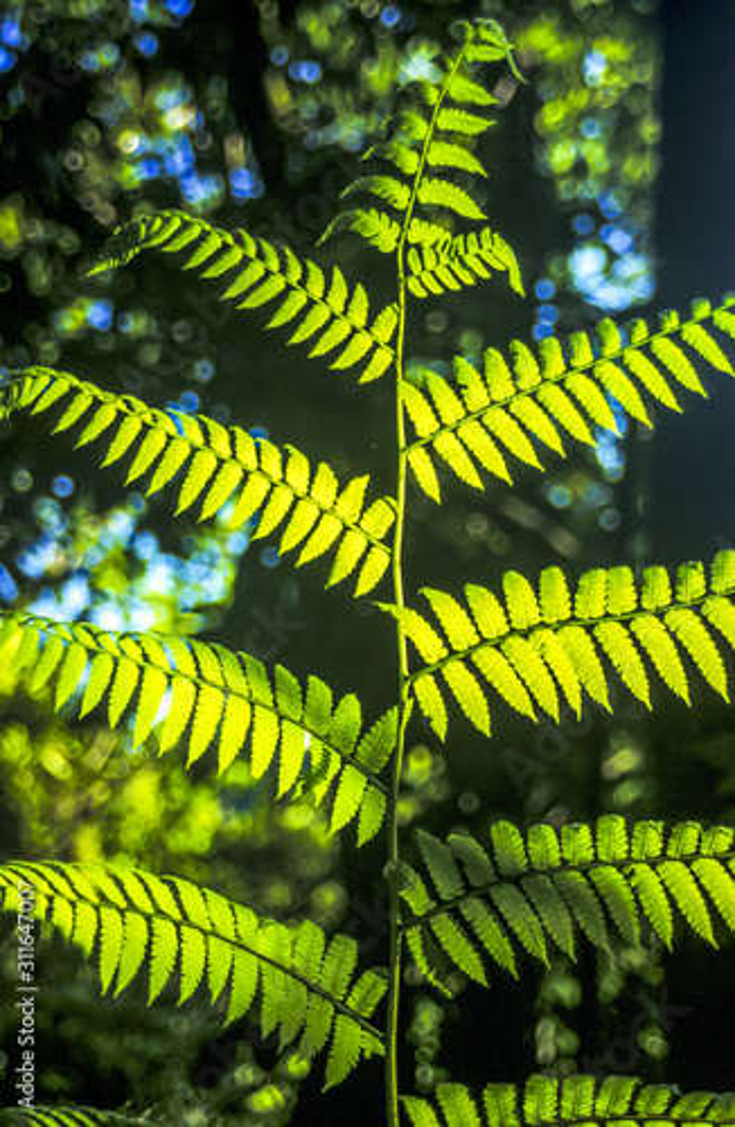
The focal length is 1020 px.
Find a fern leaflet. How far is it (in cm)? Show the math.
Location: (264, 285)
Endpoints: (125, 224), (393, 352)
Apparent size = sqrt((393 - 125)^2 + (352 - 224)^2) = 297 px
True size ≈ 10.0 cm
Distance = focal length * true size / apparent size = 1020 * 10.0 / 297 = 34.3 cm
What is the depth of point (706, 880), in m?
0.278
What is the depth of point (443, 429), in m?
0.325
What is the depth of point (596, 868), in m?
0.288
